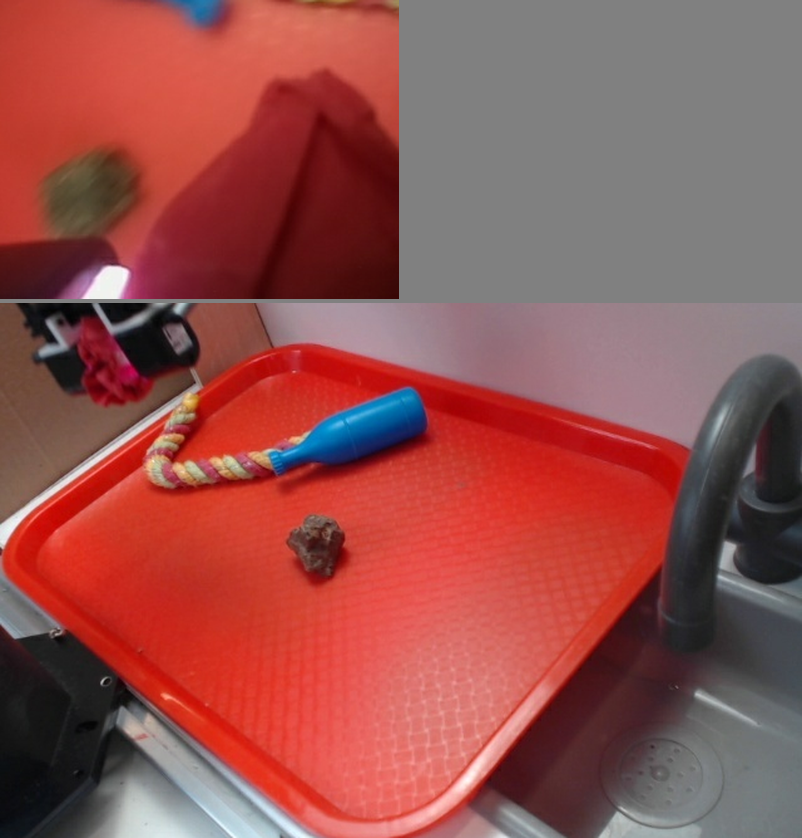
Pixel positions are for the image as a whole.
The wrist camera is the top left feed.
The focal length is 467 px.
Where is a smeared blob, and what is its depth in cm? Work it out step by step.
Location: (90, 189)
Edge pixels: (40, 196), (138, 188)
Span in the image = sqrt((138 - 40)^2 + (196 - 188)^2) = 98 px
Real span ≈ 3.5 cm
Depth = focal length * real span / span in the image = 467 * 3.5 / 98 = 16.7 cm
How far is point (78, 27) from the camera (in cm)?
18.6
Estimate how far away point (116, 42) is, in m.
0.184
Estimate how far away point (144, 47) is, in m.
0.183
